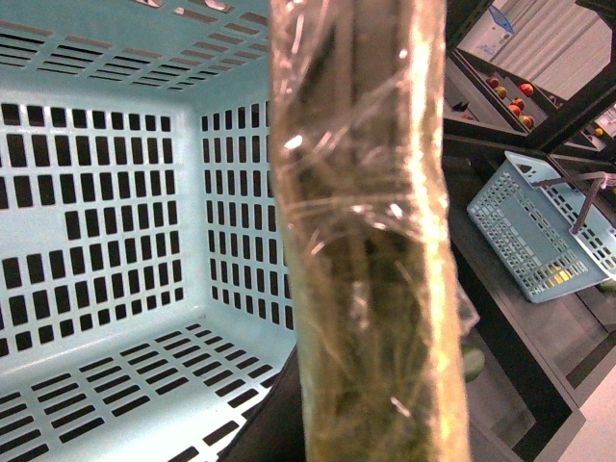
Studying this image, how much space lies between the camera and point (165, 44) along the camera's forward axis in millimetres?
209

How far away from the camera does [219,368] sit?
277 millimetres

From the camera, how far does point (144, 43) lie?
20.5cm

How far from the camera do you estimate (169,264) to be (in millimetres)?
330

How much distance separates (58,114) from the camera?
9.96 inches

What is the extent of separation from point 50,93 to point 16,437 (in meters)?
0.207

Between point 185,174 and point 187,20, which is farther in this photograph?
point 185,174

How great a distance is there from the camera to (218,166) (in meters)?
0.309

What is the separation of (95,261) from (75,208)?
1.67 inches

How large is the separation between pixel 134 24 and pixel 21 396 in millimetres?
239

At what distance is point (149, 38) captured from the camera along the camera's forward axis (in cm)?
19.9

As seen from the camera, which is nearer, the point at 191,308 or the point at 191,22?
the point at 191,22

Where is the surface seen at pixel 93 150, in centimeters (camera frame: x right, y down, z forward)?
(-14.8, -5.9, 26.4)

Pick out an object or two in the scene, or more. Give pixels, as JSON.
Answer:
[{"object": "handles", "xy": [576, 177]}]

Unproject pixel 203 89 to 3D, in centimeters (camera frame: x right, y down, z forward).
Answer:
(-7.7, -10.9, 28.3)

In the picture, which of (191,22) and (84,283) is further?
(84,283)

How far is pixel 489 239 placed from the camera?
98.9cm

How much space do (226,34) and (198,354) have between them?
0.724 feet
